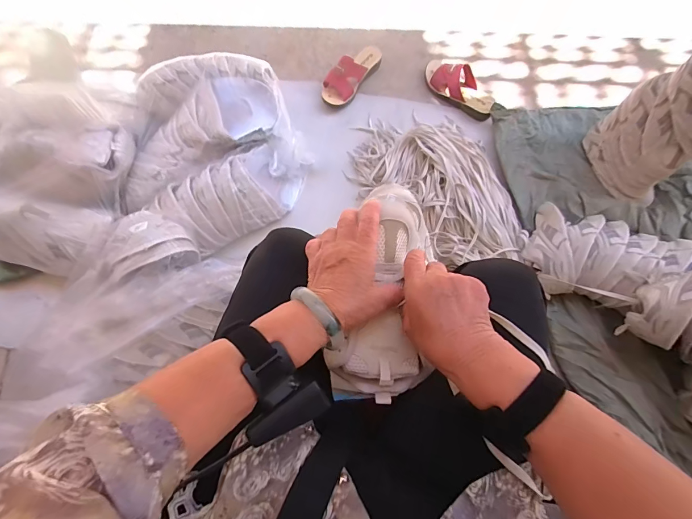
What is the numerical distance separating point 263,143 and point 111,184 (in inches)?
13.08

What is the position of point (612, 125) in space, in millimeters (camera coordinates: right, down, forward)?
(666, -334, 897)

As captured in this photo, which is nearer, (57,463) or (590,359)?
(57,463)

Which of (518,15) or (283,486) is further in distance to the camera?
(518,15)

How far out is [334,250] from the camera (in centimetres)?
35.5

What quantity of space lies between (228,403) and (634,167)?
105.1 cm

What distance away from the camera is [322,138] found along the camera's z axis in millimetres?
959

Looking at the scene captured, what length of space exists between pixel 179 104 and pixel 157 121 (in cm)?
6.6

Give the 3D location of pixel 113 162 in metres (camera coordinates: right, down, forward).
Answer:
(-0.483, -0.202, 0.746)

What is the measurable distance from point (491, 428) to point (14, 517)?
1.165 ft

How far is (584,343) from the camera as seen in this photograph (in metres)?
0.790

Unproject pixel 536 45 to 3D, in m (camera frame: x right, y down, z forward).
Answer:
(0.593, -0.668, 1.121)

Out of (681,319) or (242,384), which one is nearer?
(242,384)

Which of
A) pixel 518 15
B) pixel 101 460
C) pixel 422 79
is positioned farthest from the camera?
pixel 518 15

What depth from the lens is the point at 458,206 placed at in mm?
807

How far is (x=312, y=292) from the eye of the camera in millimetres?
320

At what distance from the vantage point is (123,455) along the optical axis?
8.36 inches

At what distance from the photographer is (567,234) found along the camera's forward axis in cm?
77.0

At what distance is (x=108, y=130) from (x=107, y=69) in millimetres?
442

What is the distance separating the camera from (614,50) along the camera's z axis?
1126 millimetres

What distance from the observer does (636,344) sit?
817 mm

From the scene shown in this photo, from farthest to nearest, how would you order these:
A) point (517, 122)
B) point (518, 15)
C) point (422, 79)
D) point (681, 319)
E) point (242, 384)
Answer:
point (518, 15) > point (422, 79) > point (517, 122) > point (681, 319) > point (242, 384)

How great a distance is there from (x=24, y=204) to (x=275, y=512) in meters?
0.786
